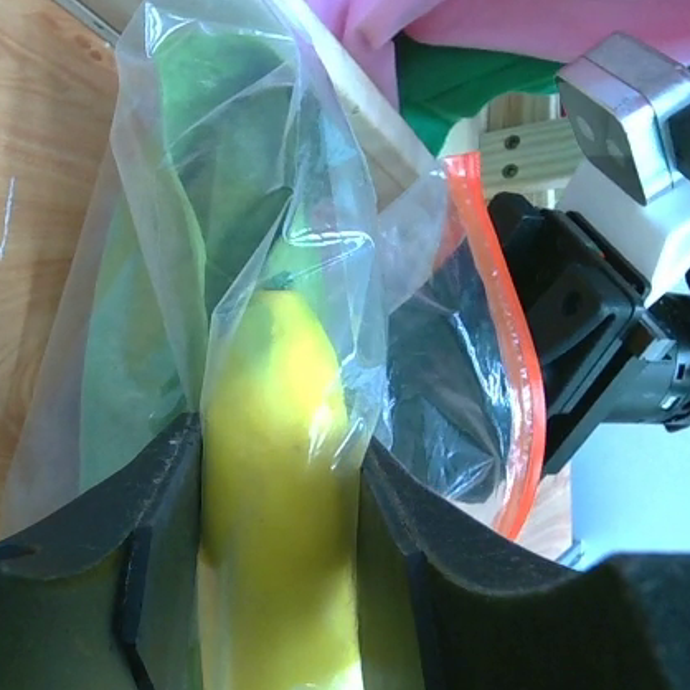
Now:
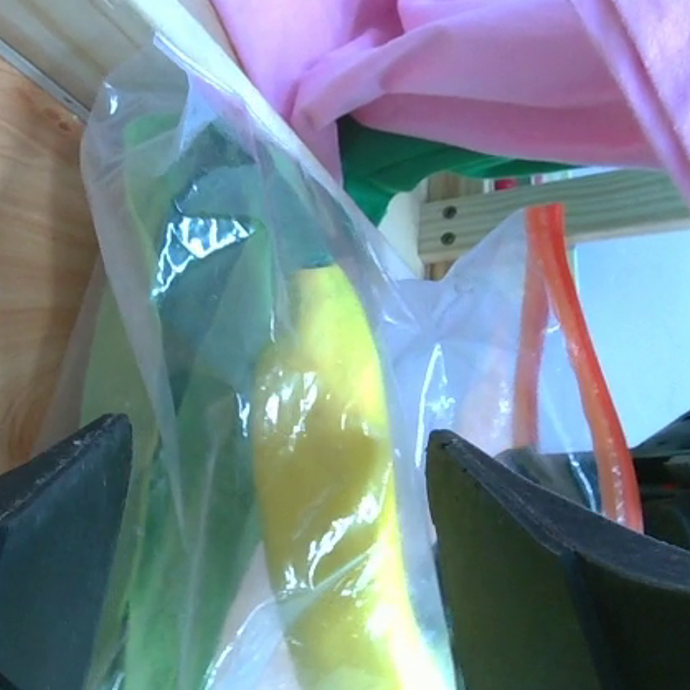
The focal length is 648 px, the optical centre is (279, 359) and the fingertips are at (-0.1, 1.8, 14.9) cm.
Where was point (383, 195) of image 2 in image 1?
[443, 123]
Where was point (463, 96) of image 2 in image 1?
out of view
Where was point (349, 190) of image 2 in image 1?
[406, 118]
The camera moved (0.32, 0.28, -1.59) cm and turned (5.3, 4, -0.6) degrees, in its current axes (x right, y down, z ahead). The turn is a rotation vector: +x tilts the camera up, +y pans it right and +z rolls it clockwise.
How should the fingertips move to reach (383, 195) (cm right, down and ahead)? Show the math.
Same point in image 1: (443, 123)
Lens distortion: small
Without the rotation = (443, 123) rotated by (-5.3, -4, 0.6) degrees = (394, 193)
Shift in x = 394 - 383 = 11 px
Pixels from centre = 394 - 279 = 115 px
Depth = (focal length × move right - pixels from centre × move ahead) / shift = (648 × 0.32 - 115 × (-1.59)) / 11 = (207.36 - (-182.85)) / 11 = 390.21 / 11 = 35.5 cm
Right of the camera = (x - centre x) × depth / focal length = (383 - 279) × 35.5 / 648 = 5.7 cm
Down from the camera = (y - centre y) × depth / focal length = (195 - 359) × 35.5 / 648 = -9.0 cm
From the fingertips = (right, down, depth) - fingertips = (5.7, -9.0, 35.5) - (-0.1, 1.8, 14.9) = (5.8, -10.8, 20.6) cm
Between the fingers? no
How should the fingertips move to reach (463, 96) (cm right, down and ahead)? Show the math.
Same point in image 1: out of view, so can't triangulate
Depth by eye ≈ 25.2 cm
Right of the camera = (x - centre x) × depth / focal length = (463 - 279) × 25.2 / 648 = 7.2 cm
Down from the camera = (y - centre y) × depth / focal length = (96 - 359) × 25.2 / 648 = -10.2 cm
From the fingertips = (right, down, depth) - fingertips = (7.2, -10.2, 25.2) - (-0.1, 1.8, 14.9) = (7.3, -12.0, 10.3) cm
Between the fingers? no
